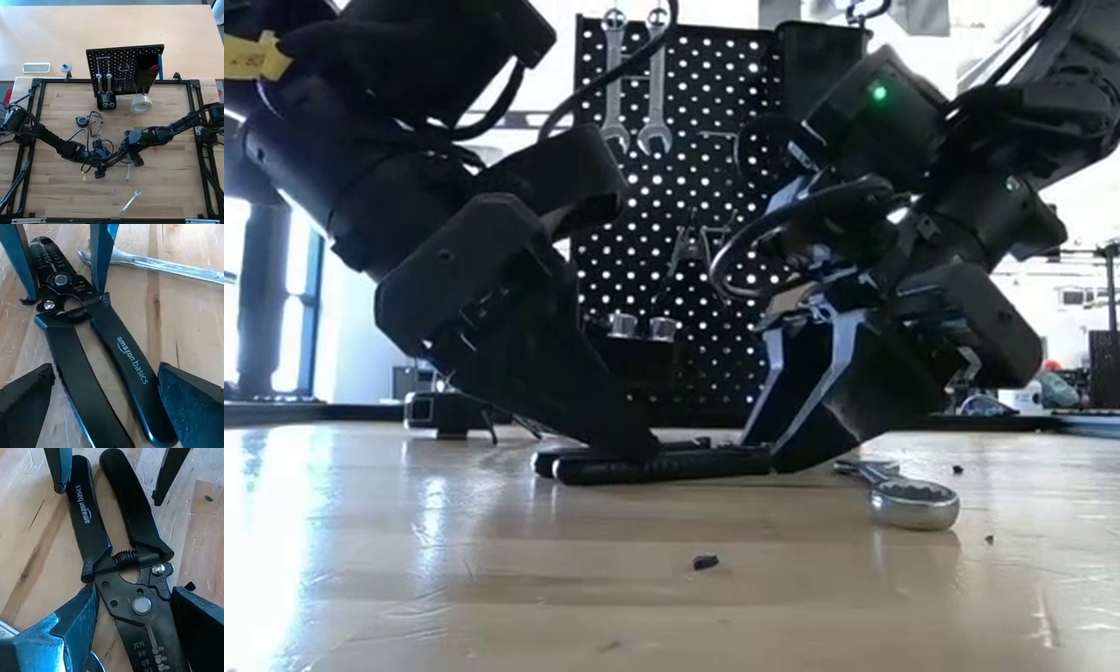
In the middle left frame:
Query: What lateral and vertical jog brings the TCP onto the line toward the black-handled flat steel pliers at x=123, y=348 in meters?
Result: 0.009 metres right and 0.011 metres up.
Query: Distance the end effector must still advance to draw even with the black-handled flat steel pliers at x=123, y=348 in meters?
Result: About 0.008 metres along the axis.
